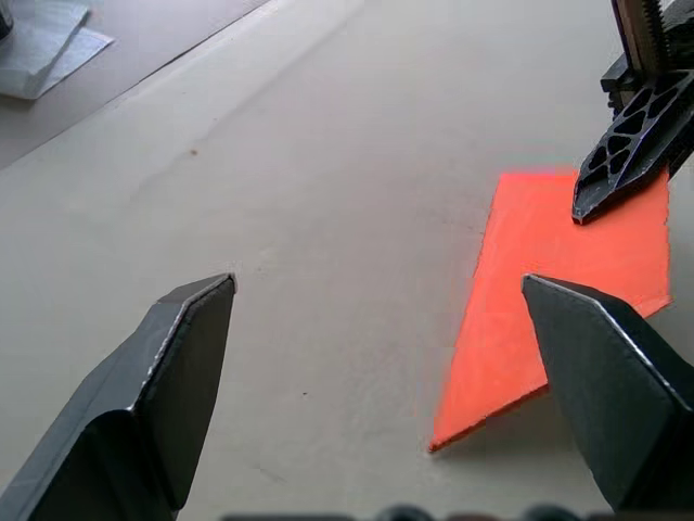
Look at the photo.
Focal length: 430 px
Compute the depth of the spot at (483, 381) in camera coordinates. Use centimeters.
Approx. 16.9 cm
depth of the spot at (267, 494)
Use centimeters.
Approx. 14.3 cm
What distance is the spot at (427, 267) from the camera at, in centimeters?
Approx. 21.0 cm
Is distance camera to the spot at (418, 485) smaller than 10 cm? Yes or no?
No
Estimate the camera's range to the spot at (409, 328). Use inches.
Approx. 7.5 in
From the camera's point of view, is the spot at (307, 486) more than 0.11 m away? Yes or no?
Yes
